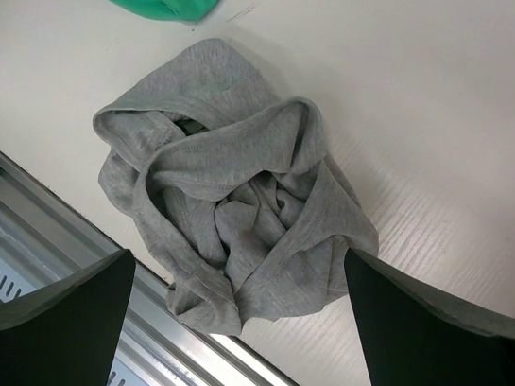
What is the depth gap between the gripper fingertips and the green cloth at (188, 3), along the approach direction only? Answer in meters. ~0.245m
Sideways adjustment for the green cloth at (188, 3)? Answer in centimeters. left: 4.2cm
